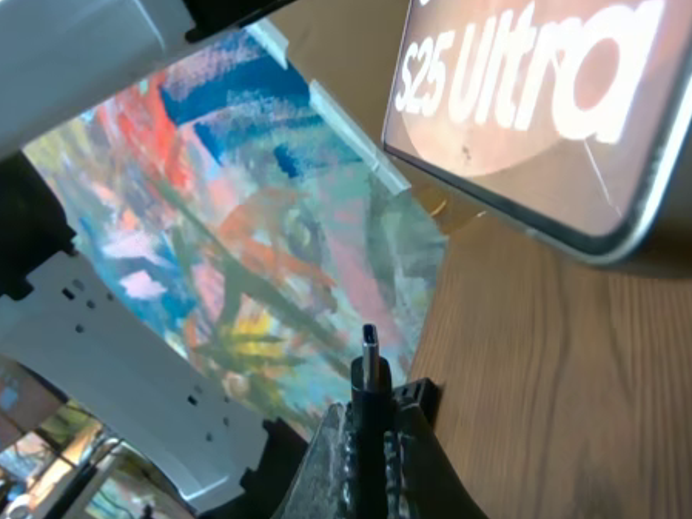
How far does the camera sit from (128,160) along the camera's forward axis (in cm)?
106.0

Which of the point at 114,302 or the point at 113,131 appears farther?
the point at 113,131

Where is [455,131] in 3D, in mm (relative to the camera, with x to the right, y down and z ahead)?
(14, -17, 65)

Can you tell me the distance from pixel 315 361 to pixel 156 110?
2.281ft

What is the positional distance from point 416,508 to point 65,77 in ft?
0.751

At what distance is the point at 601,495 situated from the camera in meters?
0.336

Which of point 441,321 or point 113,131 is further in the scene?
point 113,131

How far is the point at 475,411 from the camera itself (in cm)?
49.1

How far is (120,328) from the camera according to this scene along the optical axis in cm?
33.3

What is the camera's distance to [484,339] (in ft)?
1.861

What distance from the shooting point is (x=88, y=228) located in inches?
49.56

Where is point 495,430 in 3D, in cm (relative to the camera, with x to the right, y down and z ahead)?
(13.7, 15.6, 45.3)

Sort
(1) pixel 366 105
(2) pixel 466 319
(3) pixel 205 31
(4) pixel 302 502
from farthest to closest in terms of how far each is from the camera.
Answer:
(1) pixel 366 105
(2) pixel 466 319
(3) pixel 205 31
(4) pixel 302 502

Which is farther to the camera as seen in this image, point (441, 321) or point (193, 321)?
point (193, 321)

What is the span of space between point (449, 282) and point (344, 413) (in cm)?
65.9

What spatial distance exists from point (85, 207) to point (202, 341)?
0.466 meters

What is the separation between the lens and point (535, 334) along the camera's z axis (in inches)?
20.00

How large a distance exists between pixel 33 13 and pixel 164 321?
1.307 meters

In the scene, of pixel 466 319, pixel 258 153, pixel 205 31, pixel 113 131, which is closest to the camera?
pixel 205 31

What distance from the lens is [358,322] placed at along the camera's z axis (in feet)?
3.723

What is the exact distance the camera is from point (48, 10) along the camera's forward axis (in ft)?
0.640

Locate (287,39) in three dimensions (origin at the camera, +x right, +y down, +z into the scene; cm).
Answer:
(-8.8, -33.5, 75.9)

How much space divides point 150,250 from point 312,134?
58.6 cm
